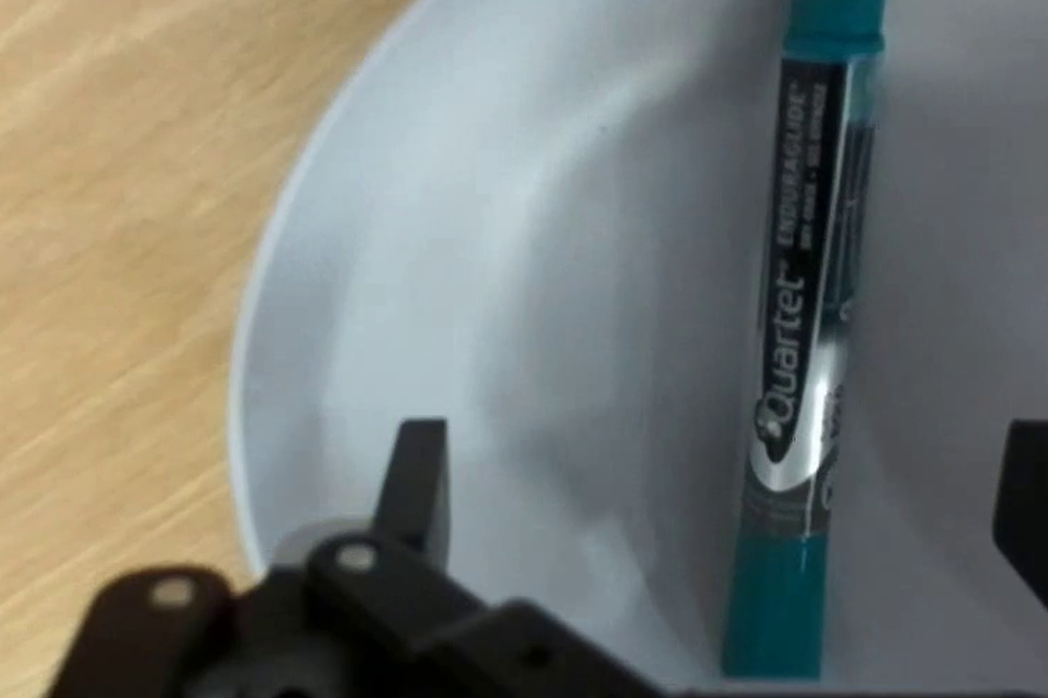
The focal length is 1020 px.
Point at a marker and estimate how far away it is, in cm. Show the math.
Position in the image: (808, 257)
Edge pixels: (763, 319), (847, 327)
Size in the image = √((847 − 763)² + (327 − 319)²) = 84 px
Actual size ≈ 1.5 cm
Depth = focal length × actual size ÷ size in the image = 1020 × 1.5 ÷ 84 = 18.2 cm
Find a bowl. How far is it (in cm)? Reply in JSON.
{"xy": [463, 257], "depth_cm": 18.3}
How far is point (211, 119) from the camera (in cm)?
18.6
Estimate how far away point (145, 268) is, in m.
0.20
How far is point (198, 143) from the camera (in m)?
0.19
